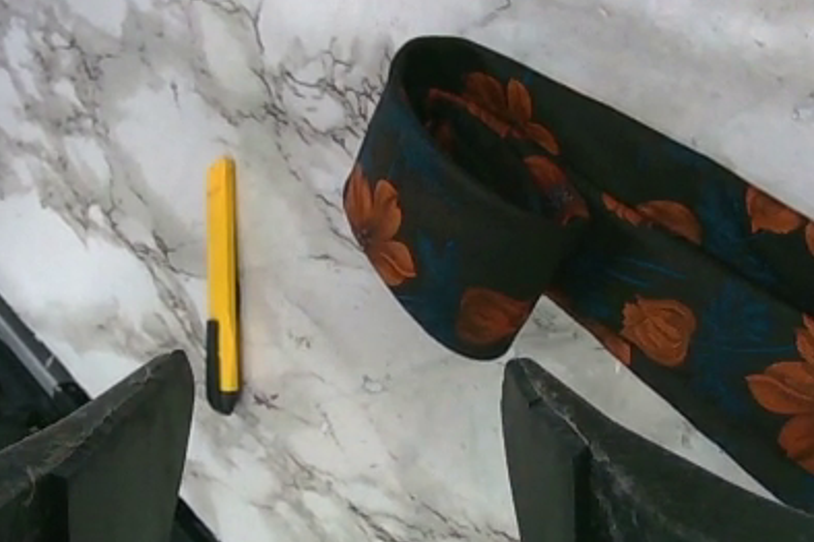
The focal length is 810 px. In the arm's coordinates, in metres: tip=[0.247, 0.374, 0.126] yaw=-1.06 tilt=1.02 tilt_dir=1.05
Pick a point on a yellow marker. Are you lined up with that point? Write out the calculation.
Yellow marker: at (224, 236)
Going straight down, the gripper lands at: (586, 326)
Error right in the picture ~ -0.155 m
Error up in the picture ~ 0.026 m
Picture right, in the arm's axes = (cos(yaw), sin(yaw)) = (cos(-1.06), sin(-1.06)) = (0.489, -0.872)
Picture up, in the arm's axes = (-sin(yaw), cos(yaw)) = (0.872, 0.489)
Move = error right * picture right + error up * picture up = -0.155 * (0.489, -0.872) + 0.026 * (0.872, 0.489) = (-0.053, 0.148) m
New position = tip + move = (0.247, 0.374) + (-0.053, 0.148) = (0.194, 0.522) m
Length of the move = sqrt((-0.053)**2 + 0.148**2) = 0.157 m
Lined up (within 0.02 m)? 0.157 >= 0.02, so no
